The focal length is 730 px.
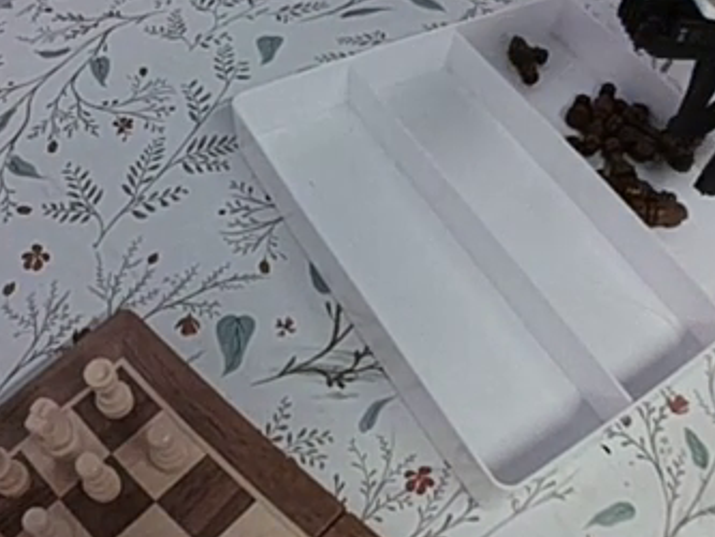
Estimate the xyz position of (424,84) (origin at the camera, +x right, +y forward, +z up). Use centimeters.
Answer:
(4.4, 47.5, 12.2)

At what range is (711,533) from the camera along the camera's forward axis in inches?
12.41

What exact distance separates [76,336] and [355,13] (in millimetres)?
309

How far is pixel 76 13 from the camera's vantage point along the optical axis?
50.4 centimetres

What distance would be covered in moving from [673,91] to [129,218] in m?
0.351

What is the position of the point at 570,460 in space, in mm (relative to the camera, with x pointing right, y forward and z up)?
(101, 337, -94)

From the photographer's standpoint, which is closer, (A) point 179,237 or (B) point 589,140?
(A) point 179,237

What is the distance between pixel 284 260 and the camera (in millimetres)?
393

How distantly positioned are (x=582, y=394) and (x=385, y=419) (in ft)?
0.320

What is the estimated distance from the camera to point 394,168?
432 millimetres

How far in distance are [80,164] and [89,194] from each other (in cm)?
2.5

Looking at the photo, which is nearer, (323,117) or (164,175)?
(164,175)

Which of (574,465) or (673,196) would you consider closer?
(574,465)

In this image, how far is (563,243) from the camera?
1.329 feet

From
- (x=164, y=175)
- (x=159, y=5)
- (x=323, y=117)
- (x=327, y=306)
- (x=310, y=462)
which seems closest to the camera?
(x=310, y=462)

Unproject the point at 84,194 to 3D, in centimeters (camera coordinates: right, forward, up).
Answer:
(-16.1, 40.9, 4.1)

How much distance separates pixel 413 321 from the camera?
0.373m

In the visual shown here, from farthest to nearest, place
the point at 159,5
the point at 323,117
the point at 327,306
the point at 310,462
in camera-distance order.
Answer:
the point at 159,5 > the point at 323,117 > the point at 327,306 > the point at 310,462

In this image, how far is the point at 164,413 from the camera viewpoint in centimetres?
31.3

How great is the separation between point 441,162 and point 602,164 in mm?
105

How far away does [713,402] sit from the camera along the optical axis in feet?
1.168

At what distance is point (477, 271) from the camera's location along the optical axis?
39.1 cm
